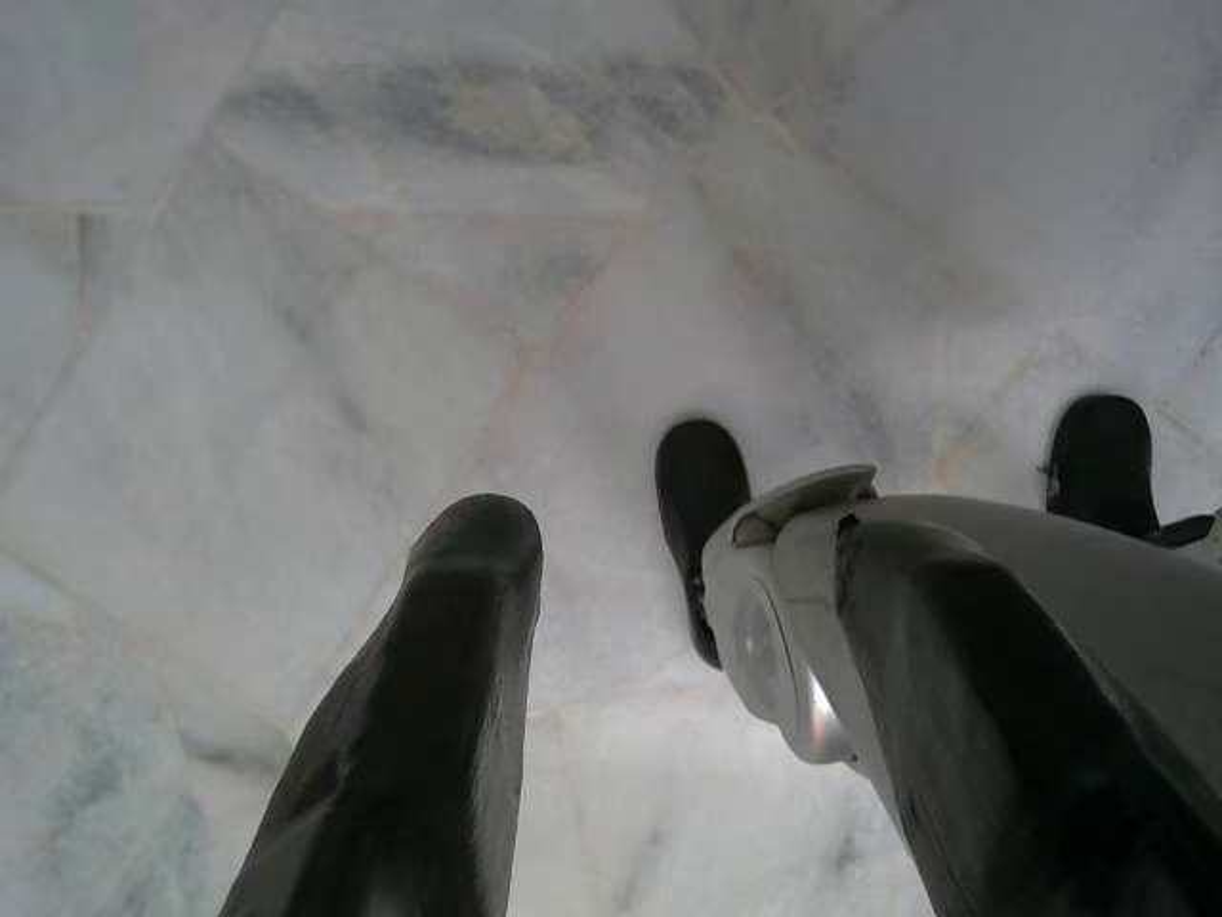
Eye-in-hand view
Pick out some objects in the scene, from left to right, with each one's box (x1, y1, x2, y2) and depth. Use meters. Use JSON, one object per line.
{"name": "black shoe", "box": [655, 420, 750, 669], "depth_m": 0.606}
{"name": "black shoe", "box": [1046, 395, 1159, 537], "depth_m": 0.601}

